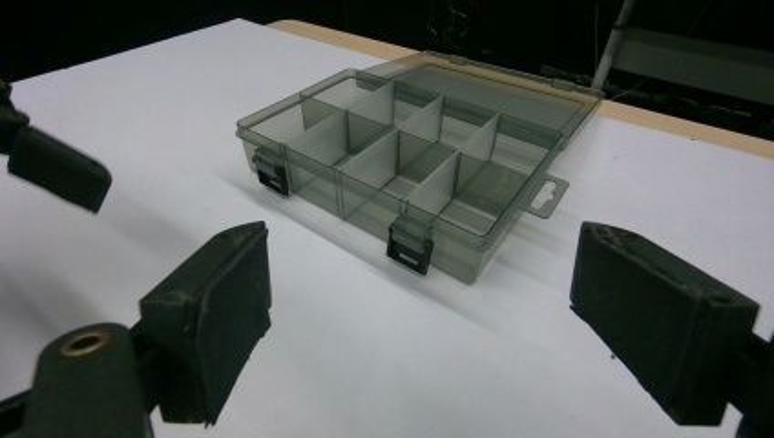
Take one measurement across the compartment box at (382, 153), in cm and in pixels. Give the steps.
Real span ≈ 22.2 cm
Opposite edges: (240, 121), (561, 193)
Span in the image = sqrt((561 - 240)^2 + (193 - 121)^2) = 329 px
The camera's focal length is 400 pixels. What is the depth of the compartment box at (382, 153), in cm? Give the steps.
Distance = focal length * real span / span in the image = 400 * 22.2 / 329 = 27.0 cm
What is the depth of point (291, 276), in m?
0.233
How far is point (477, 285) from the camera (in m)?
0.228
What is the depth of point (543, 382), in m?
0.187
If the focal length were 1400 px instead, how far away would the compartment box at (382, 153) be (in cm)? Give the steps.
Distance = focal length * real span / span in the image = 1400 * 22.2 / 329 = 94.5 cm
